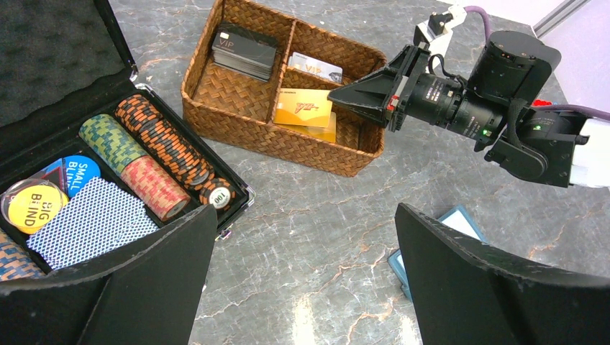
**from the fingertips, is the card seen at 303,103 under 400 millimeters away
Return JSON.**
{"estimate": true}

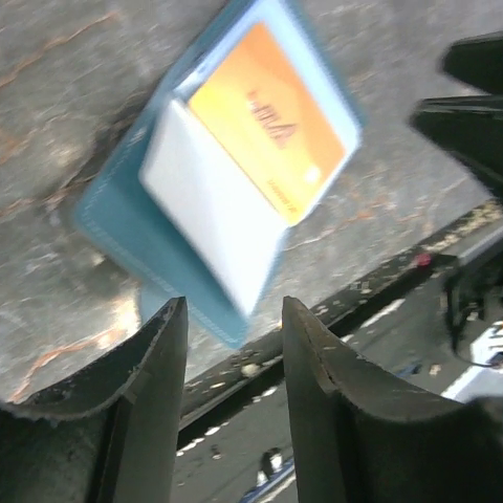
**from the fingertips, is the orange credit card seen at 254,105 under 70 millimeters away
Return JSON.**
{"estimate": false}

